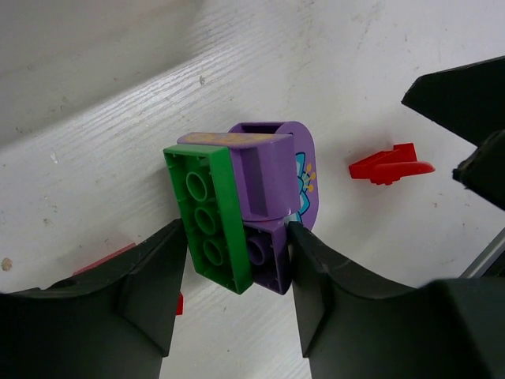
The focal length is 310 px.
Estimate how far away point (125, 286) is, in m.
0.076
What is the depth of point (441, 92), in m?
0.129
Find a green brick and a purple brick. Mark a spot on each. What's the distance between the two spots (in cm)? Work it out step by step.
Green brick: pixel (200, 169), depth: about 12.1 cm
Purple brick: pixel (267, 240), depth: about 12.6 cm
Gap in the image plane: about 3.9 cm
Depth gap = 12.6 - 12.1 = 0.5 cm
Total distance = sqrt(gap in the image plane^2 + depth gap^2) = sqrt(3.9^2 + 0.5^2) = 3.9 cm
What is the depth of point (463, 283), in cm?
3.5
